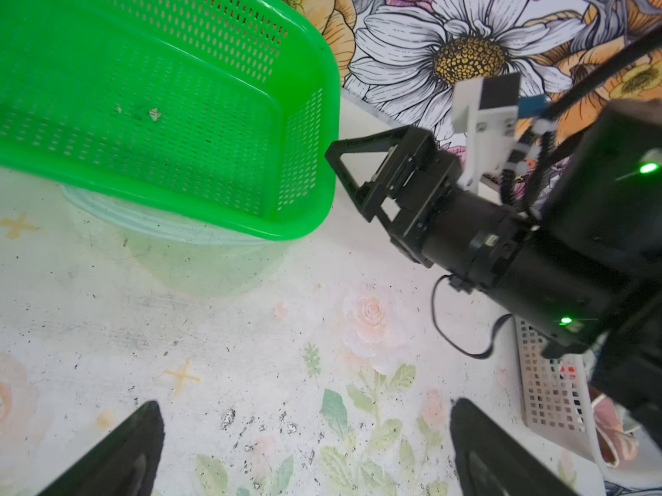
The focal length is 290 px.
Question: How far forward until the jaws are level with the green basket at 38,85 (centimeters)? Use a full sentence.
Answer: The approach depth from the fingertips to the green basket at 38,85 is about 25.6cm.

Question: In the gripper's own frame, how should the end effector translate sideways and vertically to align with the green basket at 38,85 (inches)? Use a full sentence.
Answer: The alignment correction needed for the green basket at 38,85 in the tool frame is 9.9in left and 3.7in up.

